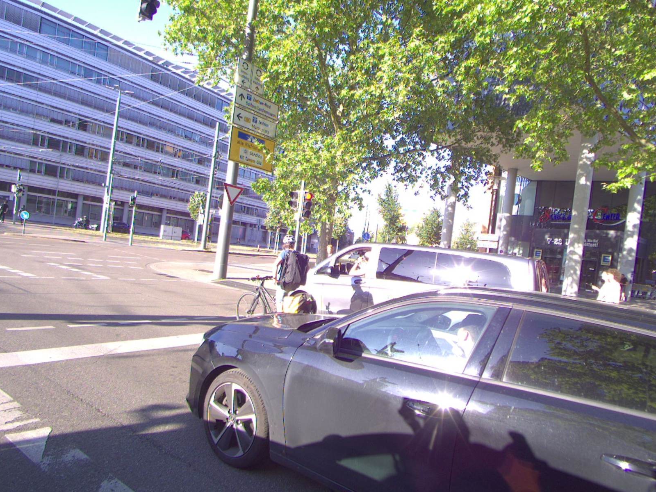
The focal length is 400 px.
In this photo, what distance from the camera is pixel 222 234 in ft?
249

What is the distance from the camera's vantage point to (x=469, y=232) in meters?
52.9

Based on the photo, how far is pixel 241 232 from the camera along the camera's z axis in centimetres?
8059

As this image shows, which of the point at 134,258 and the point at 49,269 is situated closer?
the point at 49,269

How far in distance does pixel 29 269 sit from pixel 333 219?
947cm

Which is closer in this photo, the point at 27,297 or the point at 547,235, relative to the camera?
the point at 27,297

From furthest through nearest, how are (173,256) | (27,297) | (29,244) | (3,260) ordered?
(173,256) → (29,244) → (3,260) → (27,297)

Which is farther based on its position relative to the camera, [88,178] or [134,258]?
[88,178]

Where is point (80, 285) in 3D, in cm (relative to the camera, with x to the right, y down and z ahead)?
(-592, 91, 1010)

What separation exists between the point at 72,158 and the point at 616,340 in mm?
64879

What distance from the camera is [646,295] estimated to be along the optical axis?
31.5m

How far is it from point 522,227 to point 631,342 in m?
40.0

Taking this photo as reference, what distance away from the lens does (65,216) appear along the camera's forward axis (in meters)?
60.7

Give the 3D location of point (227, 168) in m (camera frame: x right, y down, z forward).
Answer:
(-18.09, -13.43, 75.04)

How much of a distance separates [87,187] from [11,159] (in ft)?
27.3

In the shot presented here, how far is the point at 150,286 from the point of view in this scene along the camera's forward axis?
1141 centimetres

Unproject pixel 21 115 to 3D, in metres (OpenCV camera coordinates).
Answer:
(-36.75, -15.06, 51.48)

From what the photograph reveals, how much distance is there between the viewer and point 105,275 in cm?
1260

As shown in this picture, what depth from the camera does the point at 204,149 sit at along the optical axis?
2782 inches

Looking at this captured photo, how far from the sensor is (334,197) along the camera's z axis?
1751 cm

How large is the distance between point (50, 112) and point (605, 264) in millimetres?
63133

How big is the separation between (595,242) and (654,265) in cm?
630

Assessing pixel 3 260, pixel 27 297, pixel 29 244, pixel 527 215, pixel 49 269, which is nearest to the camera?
pixel 27 297
